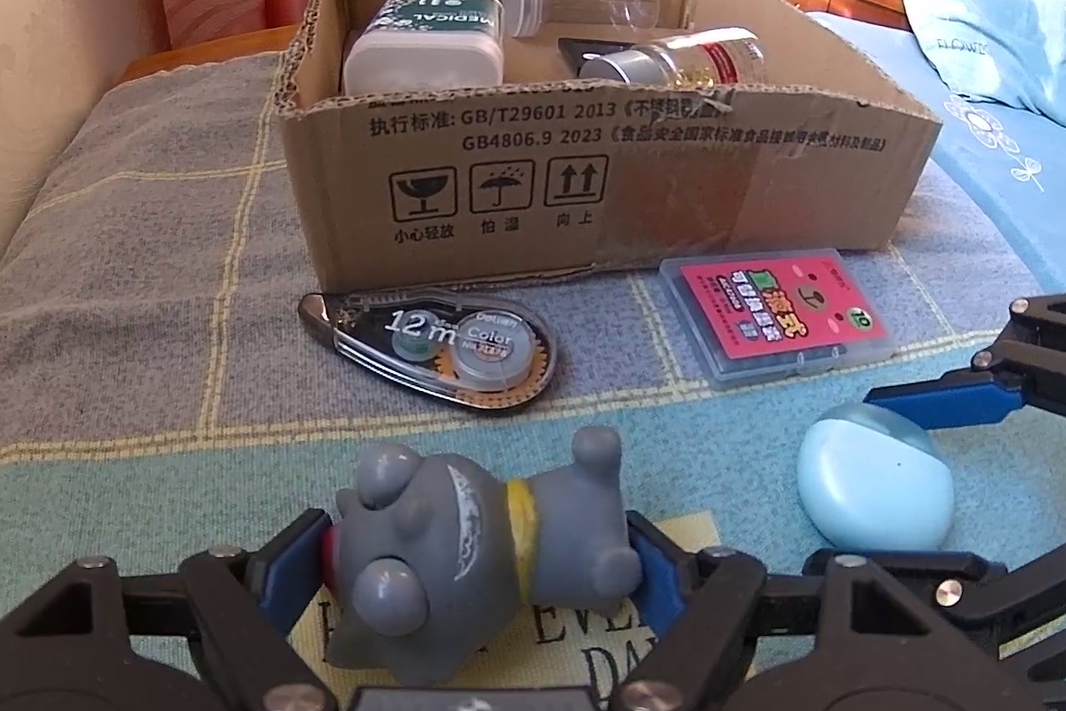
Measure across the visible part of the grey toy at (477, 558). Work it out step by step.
True size ≈ 6.6 cm
Edge pixels: (324, 570), (630, 547)
Apparent size = √((630 − 324)² + (570 − 547)²) = 307 px
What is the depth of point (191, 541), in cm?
15.9
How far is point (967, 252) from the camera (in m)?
0.247
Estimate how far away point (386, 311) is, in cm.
20.0
